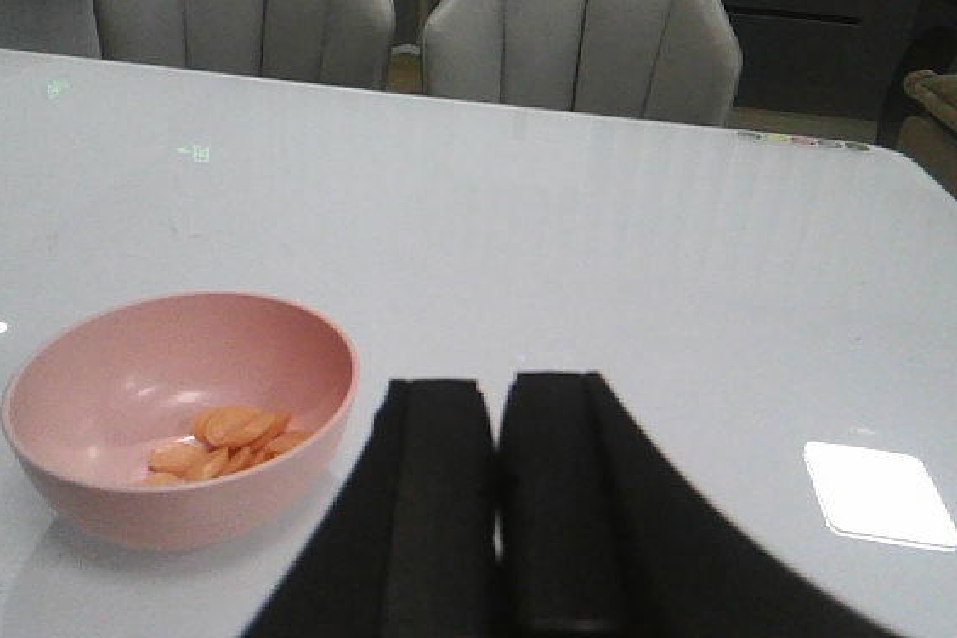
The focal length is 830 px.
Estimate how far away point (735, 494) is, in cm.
38.8
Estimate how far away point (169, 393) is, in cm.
38.2
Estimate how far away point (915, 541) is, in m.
0.371
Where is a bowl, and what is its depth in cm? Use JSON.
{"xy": [116, 390], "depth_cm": 36.7}
